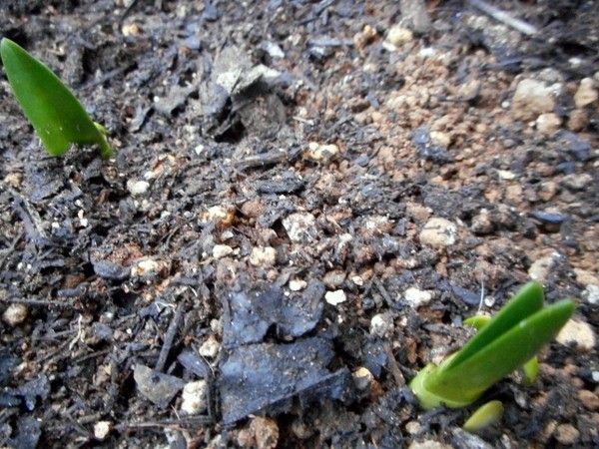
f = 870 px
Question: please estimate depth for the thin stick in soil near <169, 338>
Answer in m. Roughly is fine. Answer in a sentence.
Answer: The distance between the lens and the thin stick in soil near <169, 338> is 0.16m.

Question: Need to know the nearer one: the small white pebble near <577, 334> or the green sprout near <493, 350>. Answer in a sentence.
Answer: Looking at the small white pebble near <577, 334> and the green sprout near <493, 350>, what sits nearer the lens is the green sprout.

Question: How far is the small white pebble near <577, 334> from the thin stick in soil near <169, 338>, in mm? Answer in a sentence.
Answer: A string stretched from the small white pebble near <577, 334> to the thin stick in soil near <169, 338> would measure 74mm.

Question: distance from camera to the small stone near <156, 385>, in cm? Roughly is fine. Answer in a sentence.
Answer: The small stone near <156, 385> lies at roughly 16cm from the camera.

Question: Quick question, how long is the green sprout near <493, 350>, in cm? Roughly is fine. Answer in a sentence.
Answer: In the real world, the longest dimension of the green sprout near <493, 350> is about 3cm.

